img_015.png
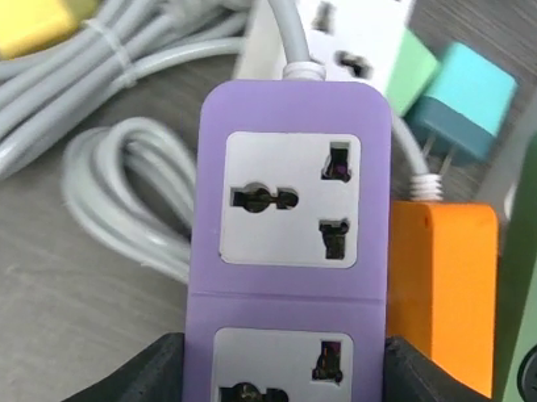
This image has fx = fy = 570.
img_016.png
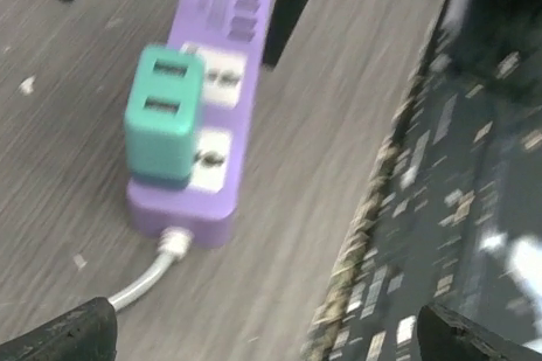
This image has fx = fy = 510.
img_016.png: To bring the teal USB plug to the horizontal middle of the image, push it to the right.
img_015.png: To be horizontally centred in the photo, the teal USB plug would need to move left.
